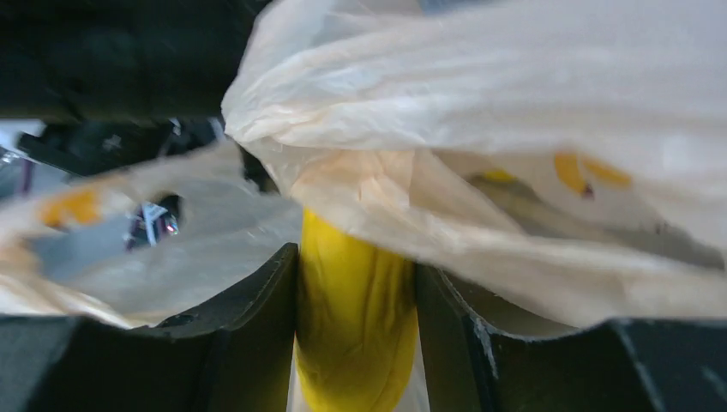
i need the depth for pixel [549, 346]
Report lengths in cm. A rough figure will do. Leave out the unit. 4
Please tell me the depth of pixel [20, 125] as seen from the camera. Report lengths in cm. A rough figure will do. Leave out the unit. 25
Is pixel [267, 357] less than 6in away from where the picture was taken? Yes
